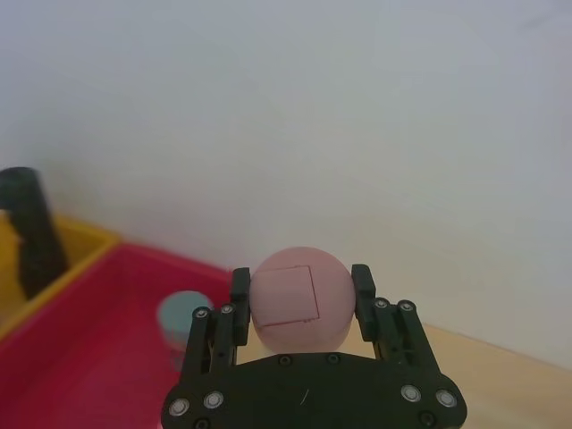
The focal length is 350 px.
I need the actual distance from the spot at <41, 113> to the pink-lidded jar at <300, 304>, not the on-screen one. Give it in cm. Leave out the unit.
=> 39.6
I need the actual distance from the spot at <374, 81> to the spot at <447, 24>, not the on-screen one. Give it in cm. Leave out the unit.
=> 5.6
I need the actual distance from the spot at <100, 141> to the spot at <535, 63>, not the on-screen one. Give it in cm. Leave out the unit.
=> 39.6
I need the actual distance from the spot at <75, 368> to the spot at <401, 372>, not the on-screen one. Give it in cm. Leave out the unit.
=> 37.4
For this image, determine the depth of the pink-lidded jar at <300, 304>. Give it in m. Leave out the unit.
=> 0.158
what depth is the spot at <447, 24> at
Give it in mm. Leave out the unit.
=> 213
